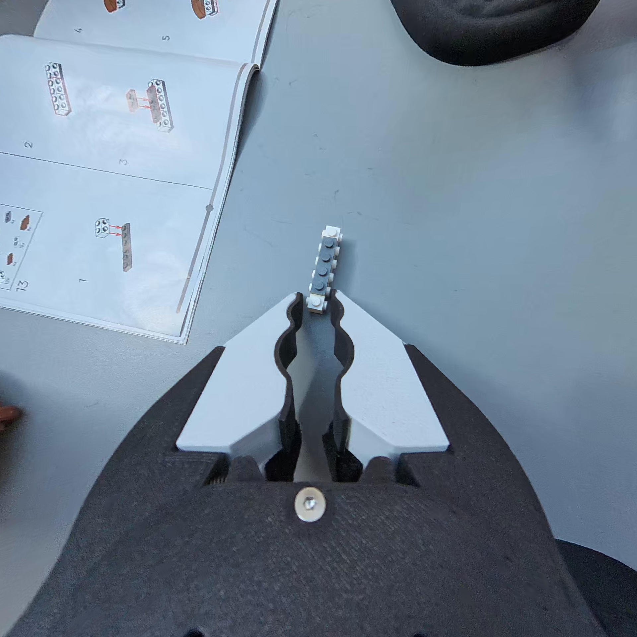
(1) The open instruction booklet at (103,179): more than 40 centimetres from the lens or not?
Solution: No
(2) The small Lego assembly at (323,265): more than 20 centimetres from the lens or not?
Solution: No
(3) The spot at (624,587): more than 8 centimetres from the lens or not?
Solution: Yes
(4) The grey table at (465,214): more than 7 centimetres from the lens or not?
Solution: Yes
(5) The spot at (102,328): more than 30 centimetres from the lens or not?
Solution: No
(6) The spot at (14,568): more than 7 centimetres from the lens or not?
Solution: Yes
